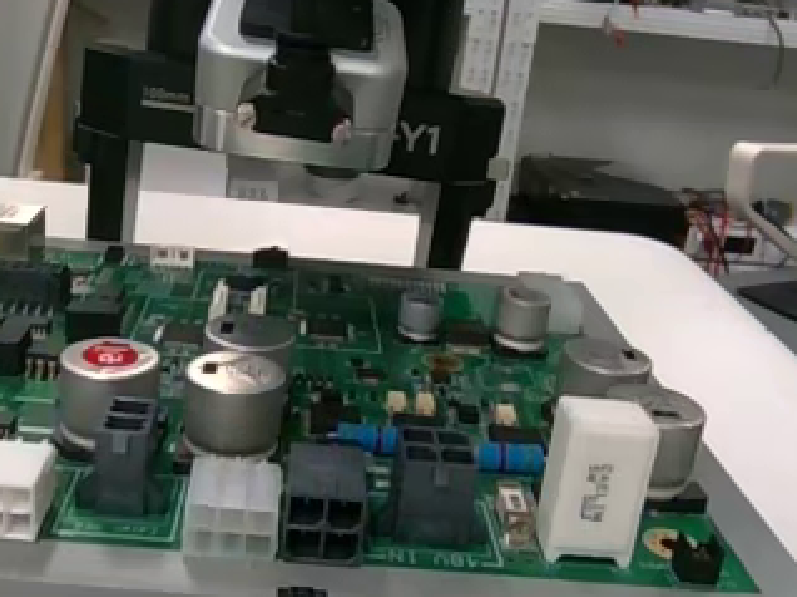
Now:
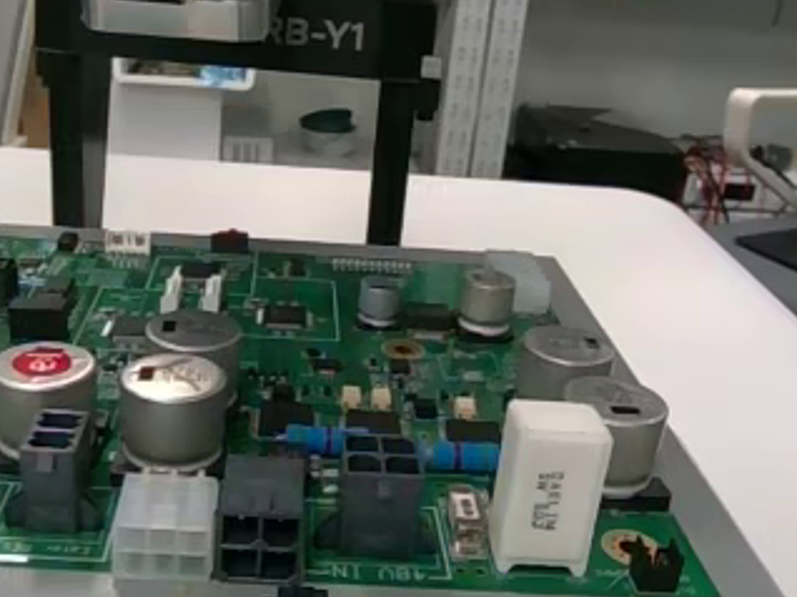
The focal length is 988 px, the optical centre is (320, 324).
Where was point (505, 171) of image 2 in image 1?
[509, 218]
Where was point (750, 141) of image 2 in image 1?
[752, 195]
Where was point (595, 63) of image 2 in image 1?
[597, 116]
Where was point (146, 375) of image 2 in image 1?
[209, 369]
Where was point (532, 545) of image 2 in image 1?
[580, 536]
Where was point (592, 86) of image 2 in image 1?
[595, 138]
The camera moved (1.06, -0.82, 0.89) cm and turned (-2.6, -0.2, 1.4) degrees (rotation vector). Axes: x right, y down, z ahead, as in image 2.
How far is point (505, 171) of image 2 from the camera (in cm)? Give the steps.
In image 1: (509, 218)
Lens distortion: small
Corrected for the turn = (509, 218) rotated by (2.6, 0.2, -1.4) degrees = (511, 168)
Disparity in x = 511 - 505 = 6 px, too small to triangulate
Estimated depth ≈ 270.1 cm
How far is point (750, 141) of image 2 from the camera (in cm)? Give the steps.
In image 1: (752, 195)
Lens distortion: small
Corrected for the turn = (752, 195) rotated by (2.6, 0.2, -1.4) degrees = (755, 138)
Disparity in x = 755 - 750 = 5 px, too small to triangulate
Estimated depth ≈ 170.6 cm
